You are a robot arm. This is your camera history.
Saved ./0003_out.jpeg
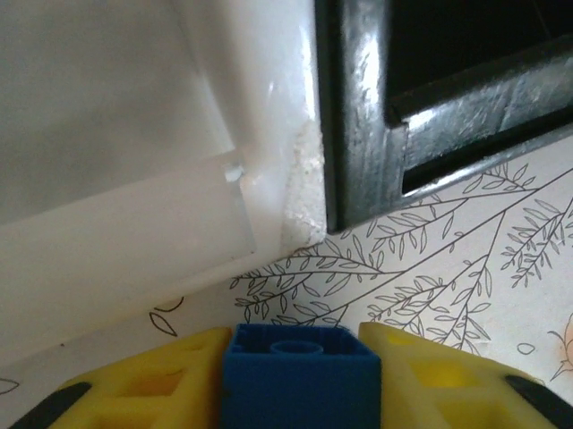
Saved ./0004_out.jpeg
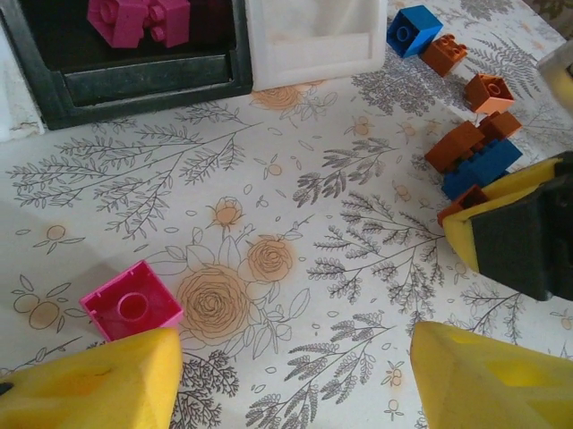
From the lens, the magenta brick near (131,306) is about 0.156 m away.
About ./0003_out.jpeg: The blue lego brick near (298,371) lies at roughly 0.068 m from the camera.
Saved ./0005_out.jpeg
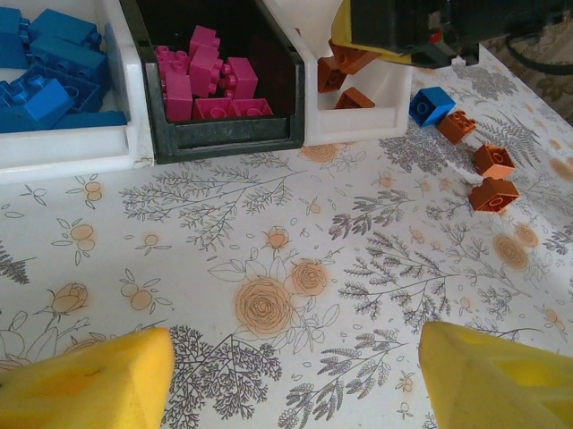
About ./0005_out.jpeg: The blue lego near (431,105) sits 0.400 m from the camera.
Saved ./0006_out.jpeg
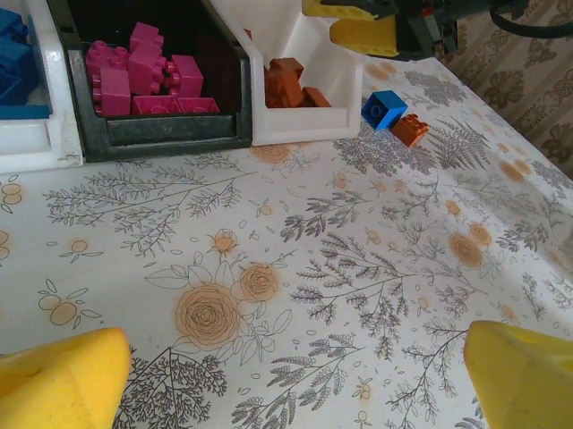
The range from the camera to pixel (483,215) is 0.393 m.
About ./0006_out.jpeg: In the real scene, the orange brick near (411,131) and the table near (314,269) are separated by 0.241 m, point to point.
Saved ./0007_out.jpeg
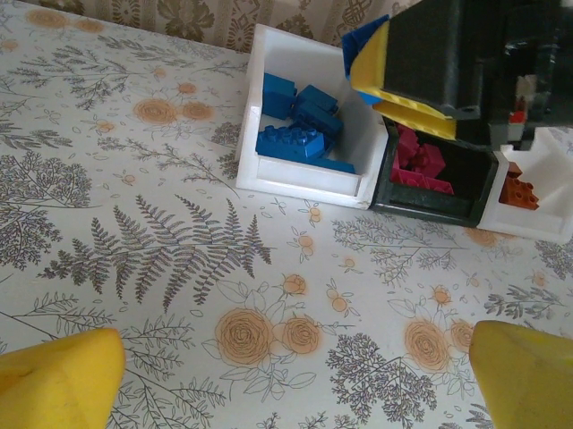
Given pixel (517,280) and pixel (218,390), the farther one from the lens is pixel (517,280).
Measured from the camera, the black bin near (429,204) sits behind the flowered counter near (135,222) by 0.063 m.
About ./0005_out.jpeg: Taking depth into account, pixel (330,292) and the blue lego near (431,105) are 0.269 m apart.
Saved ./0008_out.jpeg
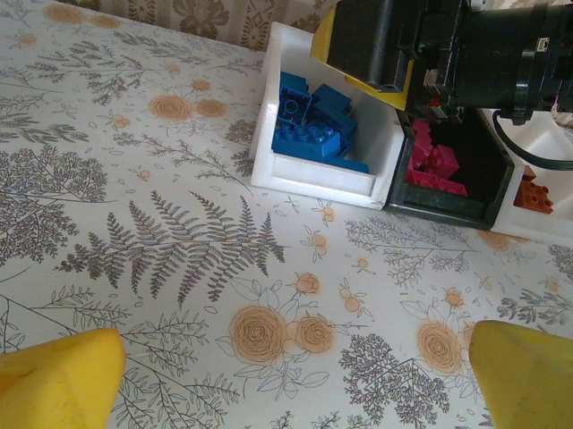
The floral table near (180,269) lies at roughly 0.249 m from the camera.
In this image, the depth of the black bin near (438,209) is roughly 0.326 m.
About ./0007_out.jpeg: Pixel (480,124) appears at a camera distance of 0.213 m.
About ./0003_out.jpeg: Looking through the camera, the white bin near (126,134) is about 0.096 m away.
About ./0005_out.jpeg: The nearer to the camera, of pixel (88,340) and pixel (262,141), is pixel (88,340).
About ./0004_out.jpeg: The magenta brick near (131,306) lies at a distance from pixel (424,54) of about 0.352 m.
